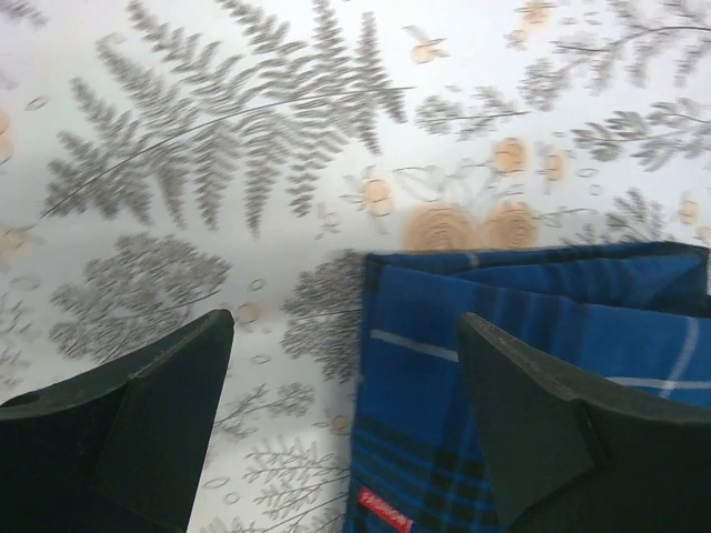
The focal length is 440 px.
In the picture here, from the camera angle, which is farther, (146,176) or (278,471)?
(278,471)

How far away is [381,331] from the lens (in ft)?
0.557

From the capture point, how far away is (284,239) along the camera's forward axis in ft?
0.642

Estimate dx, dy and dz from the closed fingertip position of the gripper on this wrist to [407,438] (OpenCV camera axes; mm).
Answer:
(25, 47, 19)

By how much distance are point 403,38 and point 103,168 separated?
0.462 feet

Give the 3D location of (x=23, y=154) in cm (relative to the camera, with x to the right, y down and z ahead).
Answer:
(-12.4, -4.5, 16.5)

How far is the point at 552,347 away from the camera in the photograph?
148 millimetres

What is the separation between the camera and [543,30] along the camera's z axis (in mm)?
213

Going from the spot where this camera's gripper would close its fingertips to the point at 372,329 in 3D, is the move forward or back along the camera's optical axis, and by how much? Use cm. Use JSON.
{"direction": "forward", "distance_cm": 2.3}

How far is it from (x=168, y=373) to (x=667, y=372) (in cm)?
16.9

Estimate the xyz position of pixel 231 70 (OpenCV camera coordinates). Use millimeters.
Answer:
(-48, -83, 180)

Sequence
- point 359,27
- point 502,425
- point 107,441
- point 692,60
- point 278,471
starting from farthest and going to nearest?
point 692,60, point 278,471, point 359,27, point 502,425, point 107,441

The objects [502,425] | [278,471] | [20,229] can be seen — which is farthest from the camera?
[278,471]

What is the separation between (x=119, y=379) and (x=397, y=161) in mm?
154

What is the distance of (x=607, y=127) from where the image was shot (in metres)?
0.230

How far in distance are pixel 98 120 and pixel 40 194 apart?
37 millimetres

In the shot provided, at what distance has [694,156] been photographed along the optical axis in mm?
248

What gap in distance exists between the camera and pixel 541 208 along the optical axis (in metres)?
0.227

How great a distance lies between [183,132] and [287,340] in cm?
10.0

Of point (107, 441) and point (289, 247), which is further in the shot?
point (289, 247)

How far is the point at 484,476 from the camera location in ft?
0.513

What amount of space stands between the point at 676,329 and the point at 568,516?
114 millimetres

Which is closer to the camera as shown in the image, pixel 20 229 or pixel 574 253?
pixel 20 229

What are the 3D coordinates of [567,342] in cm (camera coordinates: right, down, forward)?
(7.5, 2.5, 14.8)

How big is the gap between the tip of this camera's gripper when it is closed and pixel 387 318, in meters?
0.025

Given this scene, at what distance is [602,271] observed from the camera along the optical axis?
19.0 cm

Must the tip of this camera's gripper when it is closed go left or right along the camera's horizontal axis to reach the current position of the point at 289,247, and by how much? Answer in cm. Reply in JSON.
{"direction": "left", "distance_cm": 2.4}
